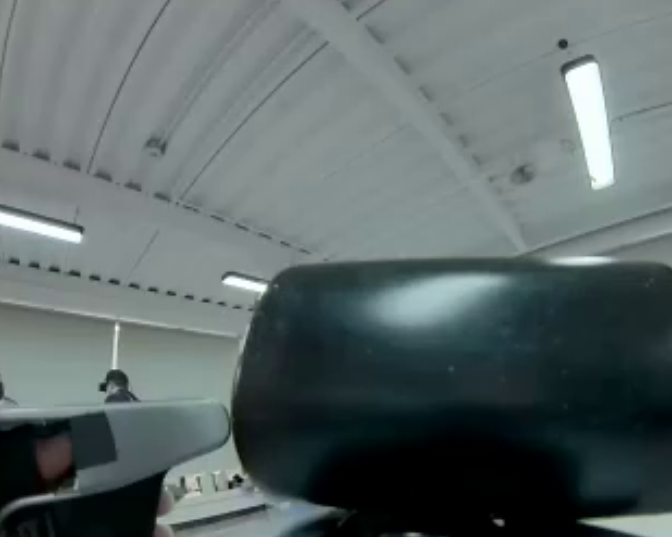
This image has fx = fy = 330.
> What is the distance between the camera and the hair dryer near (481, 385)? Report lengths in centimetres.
~5.8 centimetres
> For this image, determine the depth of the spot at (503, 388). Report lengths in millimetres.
~57 millimetres
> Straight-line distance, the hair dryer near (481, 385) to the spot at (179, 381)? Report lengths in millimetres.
~4789 millimetres
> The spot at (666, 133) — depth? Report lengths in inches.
~65.9 inches
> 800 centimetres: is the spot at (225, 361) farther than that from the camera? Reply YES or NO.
NO
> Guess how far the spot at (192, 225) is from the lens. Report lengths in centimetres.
~273.2 centimetres
